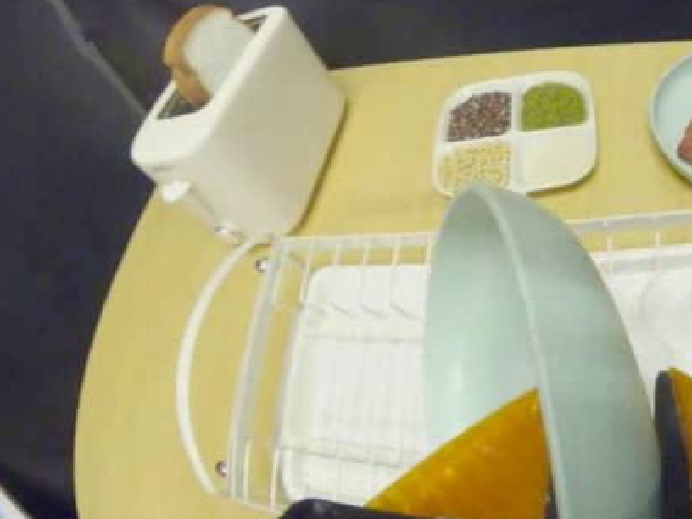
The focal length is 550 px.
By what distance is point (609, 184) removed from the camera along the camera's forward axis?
0.44 m

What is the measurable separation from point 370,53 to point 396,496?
0.79 m

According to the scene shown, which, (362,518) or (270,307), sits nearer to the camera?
(362,518)

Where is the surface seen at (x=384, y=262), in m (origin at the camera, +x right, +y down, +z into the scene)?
(0.035, 0.002, 0.496)

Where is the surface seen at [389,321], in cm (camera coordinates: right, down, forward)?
(3.4, 5.8, 46.0)

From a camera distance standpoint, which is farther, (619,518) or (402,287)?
(402,287)

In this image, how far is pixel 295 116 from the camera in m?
0.56

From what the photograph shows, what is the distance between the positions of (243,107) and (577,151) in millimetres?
319

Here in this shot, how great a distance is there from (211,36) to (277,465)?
0.43m

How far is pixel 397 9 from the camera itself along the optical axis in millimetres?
685

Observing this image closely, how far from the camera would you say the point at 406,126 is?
23.89 inches

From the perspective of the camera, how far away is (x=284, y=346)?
0.50 meters

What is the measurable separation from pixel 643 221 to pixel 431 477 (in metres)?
0.30

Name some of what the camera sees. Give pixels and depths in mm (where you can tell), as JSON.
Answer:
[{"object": "plate", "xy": [540, 370]}, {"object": "white toaster", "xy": [243, 126], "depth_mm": 488}, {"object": "white divided tray", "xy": [516, 134], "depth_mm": 505}]

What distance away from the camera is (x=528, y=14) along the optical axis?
24.49 inches

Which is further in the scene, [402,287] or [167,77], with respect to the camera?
[167,77]

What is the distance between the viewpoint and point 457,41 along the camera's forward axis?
70.7cm

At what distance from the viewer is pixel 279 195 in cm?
54.1
